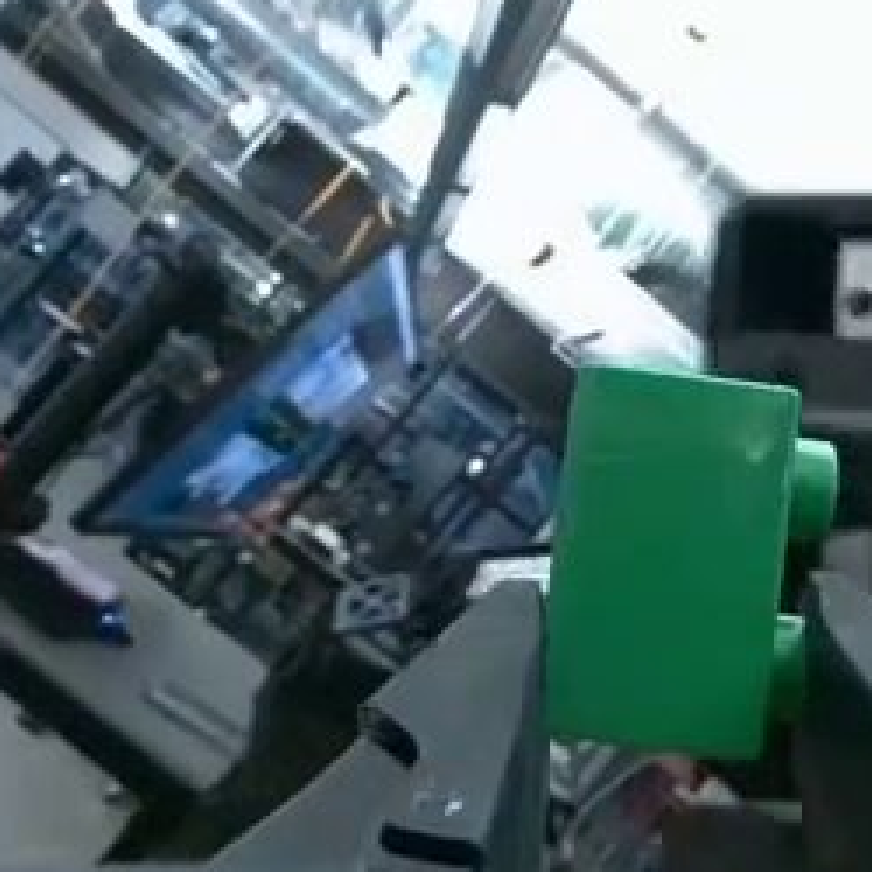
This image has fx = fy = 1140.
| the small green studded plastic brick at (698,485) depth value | 0.095 m |
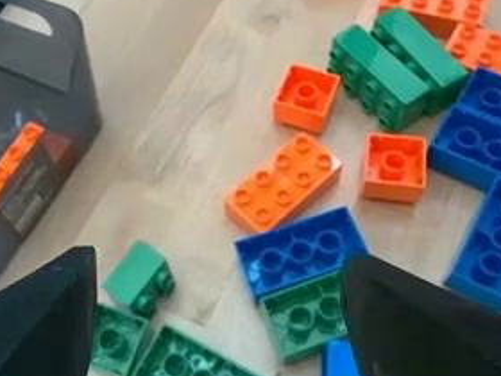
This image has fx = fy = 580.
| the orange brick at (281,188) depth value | 0.330 m |
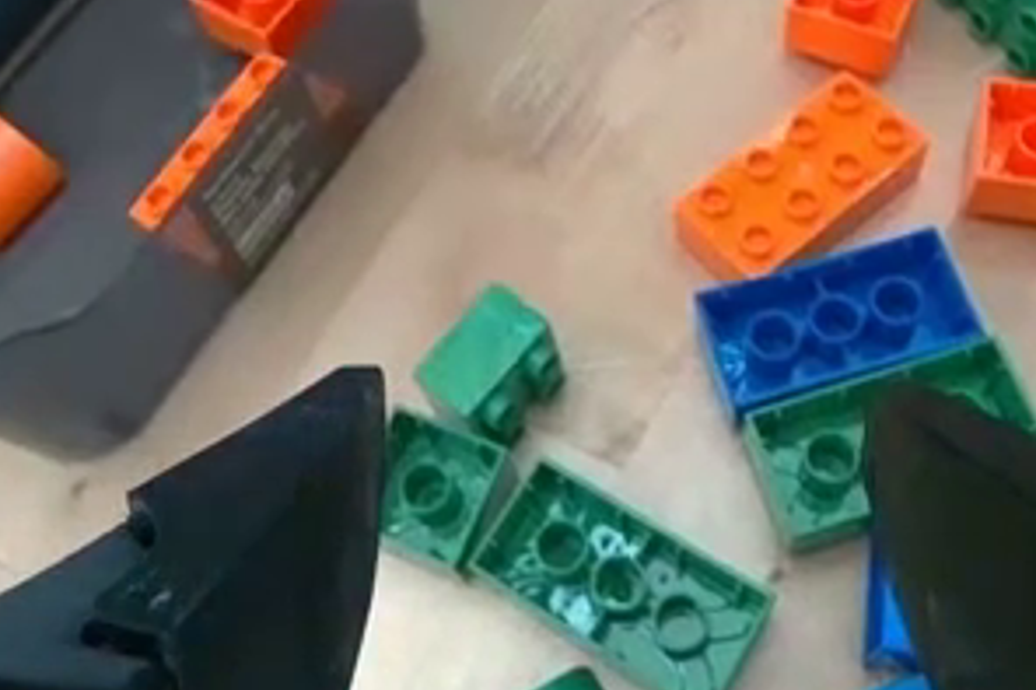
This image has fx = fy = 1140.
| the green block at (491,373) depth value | 0.283 m |
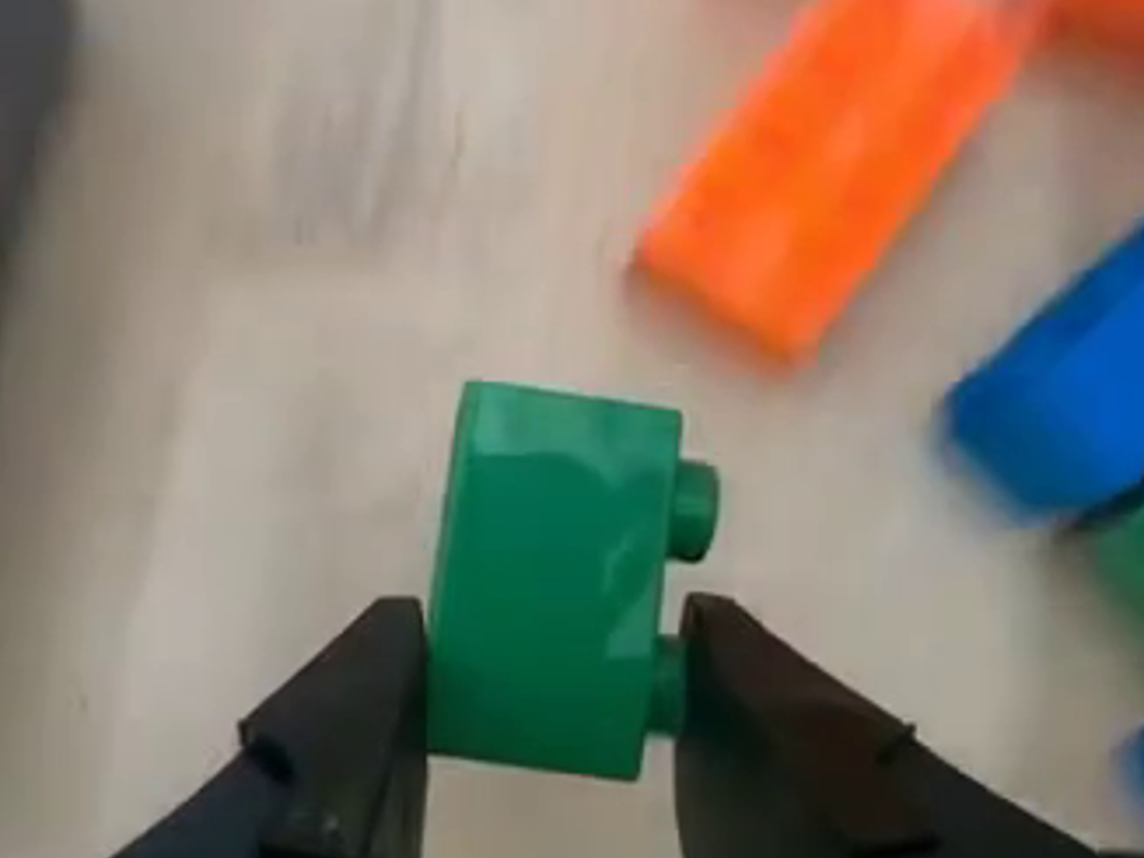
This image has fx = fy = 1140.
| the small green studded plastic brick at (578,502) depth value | 0.096 m |
